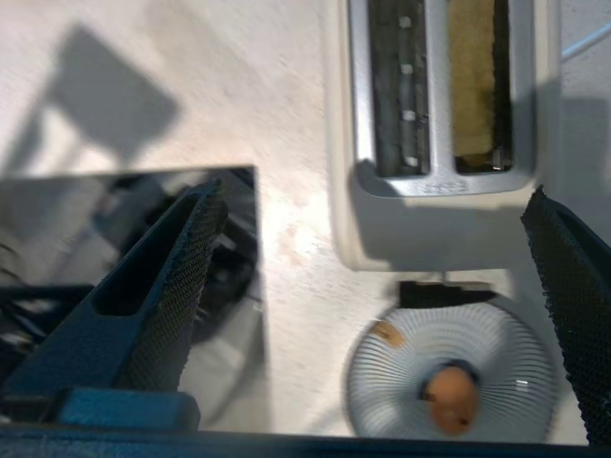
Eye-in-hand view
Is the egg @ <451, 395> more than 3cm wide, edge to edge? yes
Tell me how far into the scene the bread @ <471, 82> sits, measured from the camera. From the lens, the bread @ <471, 82> is about 22.4cm away.
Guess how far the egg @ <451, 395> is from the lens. In camera coordinates, the egg @ <451, 395> has a depth of 36.6cm.
